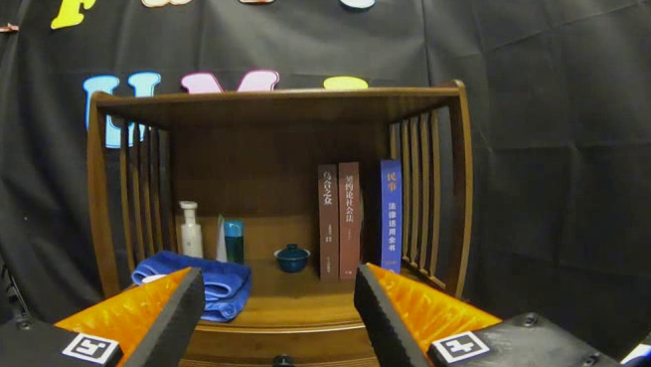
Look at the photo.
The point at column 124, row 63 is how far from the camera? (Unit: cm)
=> About 101.3 centimetres
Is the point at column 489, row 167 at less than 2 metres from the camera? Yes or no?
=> Yes
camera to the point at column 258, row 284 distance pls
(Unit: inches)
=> About 24.6 inches
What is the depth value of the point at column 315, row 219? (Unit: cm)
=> About 79.2 centimetres
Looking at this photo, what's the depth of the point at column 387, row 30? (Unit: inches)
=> About 49.5 inches
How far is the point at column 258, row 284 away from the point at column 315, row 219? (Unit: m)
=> About 0.242 metres
